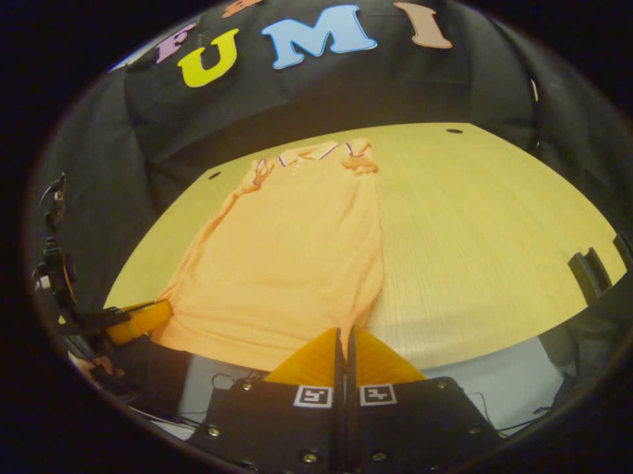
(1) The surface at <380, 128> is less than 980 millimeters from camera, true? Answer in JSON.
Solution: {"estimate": true}
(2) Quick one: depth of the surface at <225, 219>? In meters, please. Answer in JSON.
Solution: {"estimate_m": 0.377}
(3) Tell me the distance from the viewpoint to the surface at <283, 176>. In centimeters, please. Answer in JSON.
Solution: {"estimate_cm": 45.6}
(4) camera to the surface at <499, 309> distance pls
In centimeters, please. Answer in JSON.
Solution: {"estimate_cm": 12.5}
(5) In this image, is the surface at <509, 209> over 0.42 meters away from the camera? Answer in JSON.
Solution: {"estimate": false}
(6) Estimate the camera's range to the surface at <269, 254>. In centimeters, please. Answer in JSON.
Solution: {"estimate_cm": 26.7}
